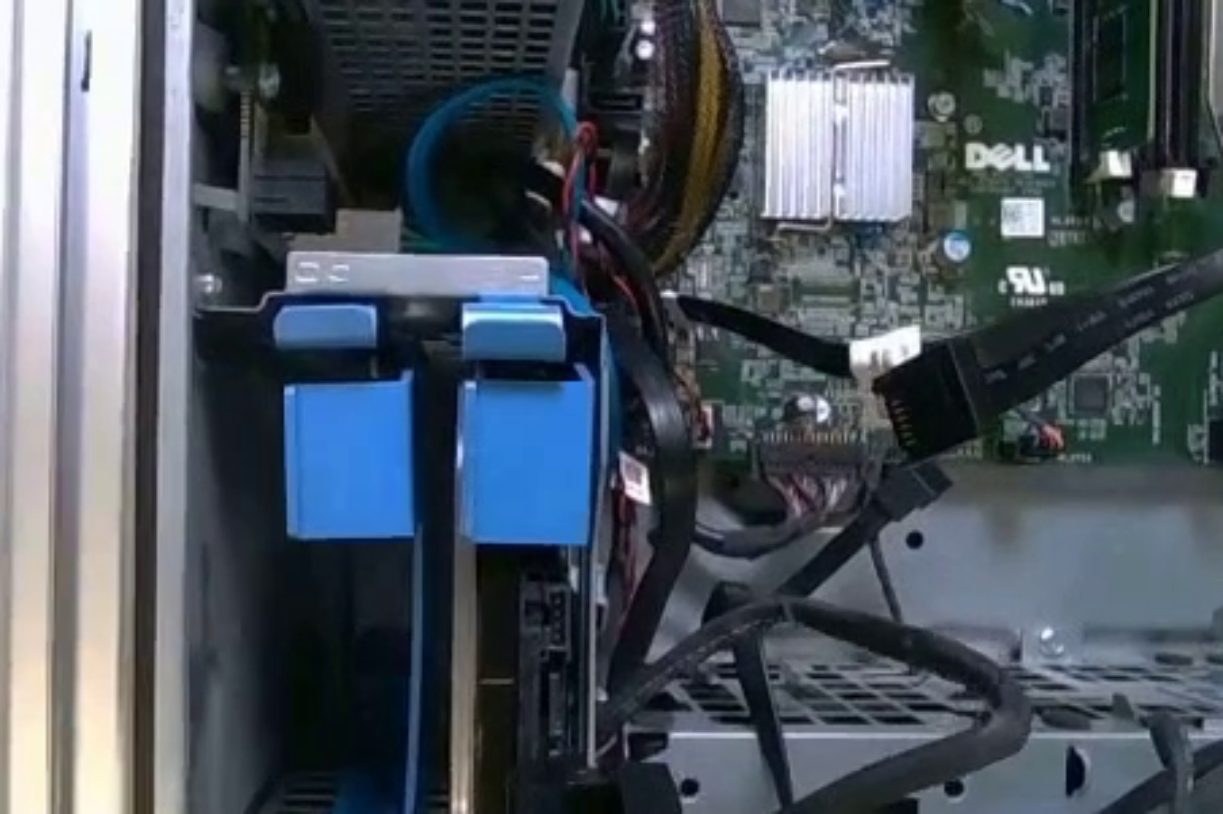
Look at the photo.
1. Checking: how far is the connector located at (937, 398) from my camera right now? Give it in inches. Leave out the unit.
5.8
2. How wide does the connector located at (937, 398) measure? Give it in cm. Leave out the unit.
1.3
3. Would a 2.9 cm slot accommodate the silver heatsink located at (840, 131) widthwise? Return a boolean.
False
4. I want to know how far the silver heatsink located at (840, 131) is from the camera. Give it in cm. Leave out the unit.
30.8
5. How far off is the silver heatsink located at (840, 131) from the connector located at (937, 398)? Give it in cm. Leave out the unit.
18.8
